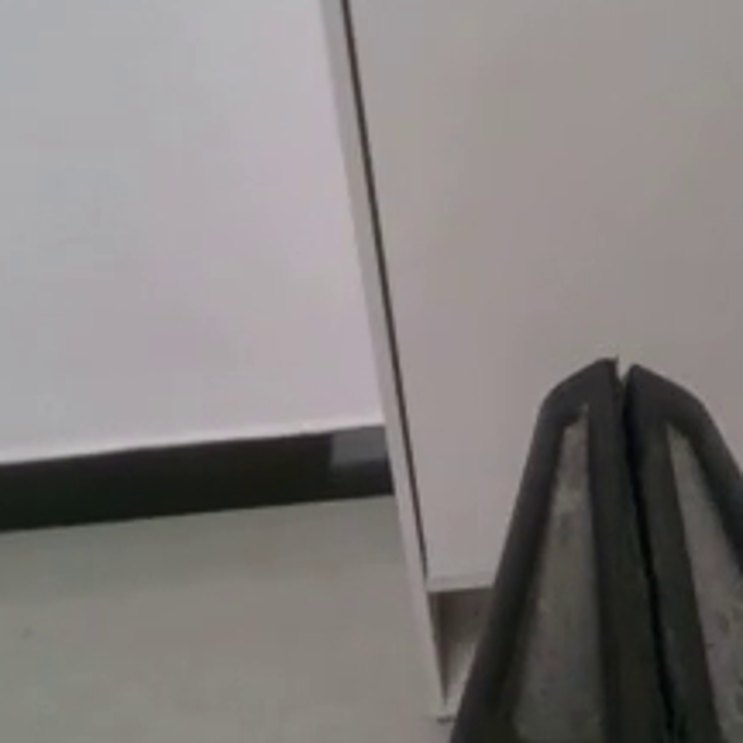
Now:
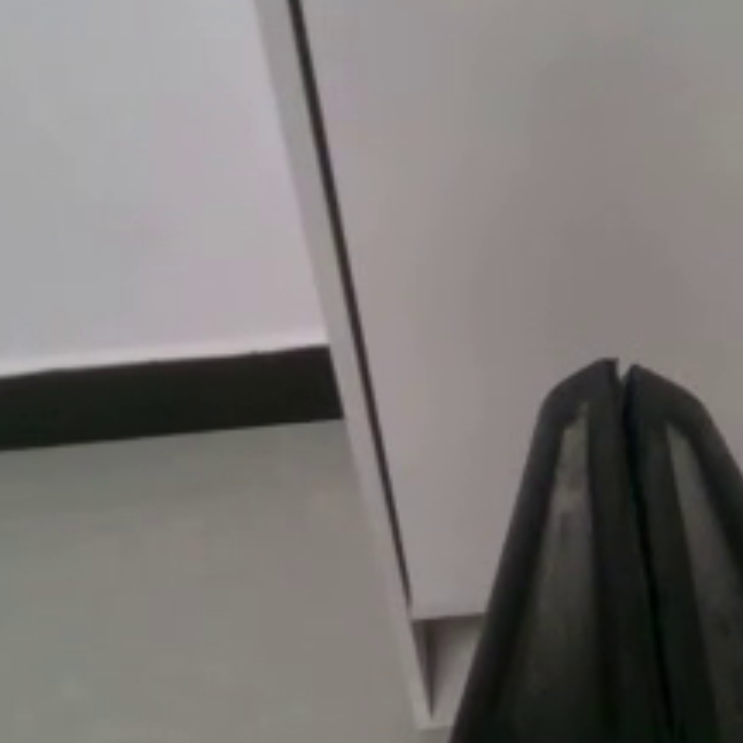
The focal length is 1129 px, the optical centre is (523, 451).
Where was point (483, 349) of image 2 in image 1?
[483, 340]
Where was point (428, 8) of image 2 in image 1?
[443, 91]
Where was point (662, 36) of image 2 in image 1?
[592, 109]
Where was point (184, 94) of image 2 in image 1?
[260, 218]
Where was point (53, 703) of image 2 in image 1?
[132, 707]
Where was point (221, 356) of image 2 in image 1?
[277, 435]
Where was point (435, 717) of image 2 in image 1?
[451, 705]
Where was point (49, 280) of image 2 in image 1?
[145, 369]
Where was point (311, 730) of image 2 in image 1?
[347, 724]
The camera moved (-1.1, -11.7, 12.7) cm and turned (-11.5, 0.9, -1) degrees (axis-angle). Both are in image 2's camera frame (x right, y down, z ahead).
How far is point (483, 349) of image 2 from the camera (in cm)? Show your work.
In image 1: (483, 340)
Lens distortion: small
With the camera's turn undone = (483, 340) rotated by (11.5, -0.9, 1) degrees = (467, 102)
Shift in y = 102 - 349 = -247 px
Pixels from centre = 102 - 451 = -349 px
Depth = (focal length · move down - pixels from centre · move ahead) / shift = (1129 · (-11.7) - (-349) · 12.7) / (-247) = (-13209.3 - (-4432.3)) / (-247) = -8777 / (-247) = 35.5 cm
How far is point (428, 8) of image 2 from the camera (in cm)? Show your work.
In image 1: (443, 91)
Lens distortion: small
With the camera's turn undone = (443, 91) rotated by (11.5, -0.9, 1) degrees = (426, -182)
Shift in y = -182 - 8 = -190 px
Pixels from centre = -182 - 451 = -633 px
Depth = (focal length · move down - pixels from centre · move ahead) / shift = (1129 · (-11.7) - (-633) · 12.7) / (-190) = (-13209.3 - (-8039.1)) / (-190) = -5170.2 / (-190) = 27.2 cm
